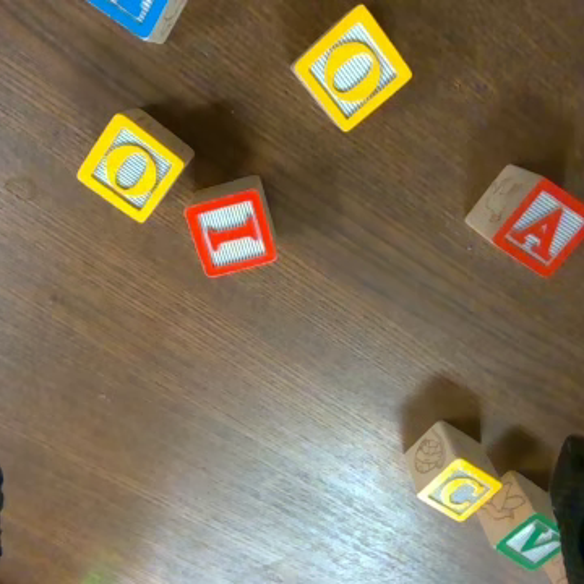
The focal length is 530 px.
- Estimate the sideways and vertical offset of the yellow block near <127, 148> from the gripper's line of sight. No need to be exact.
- 48 mm left and 35 mm up.
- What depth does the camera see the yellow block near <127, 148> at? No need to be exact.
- Roughly 192 mm.
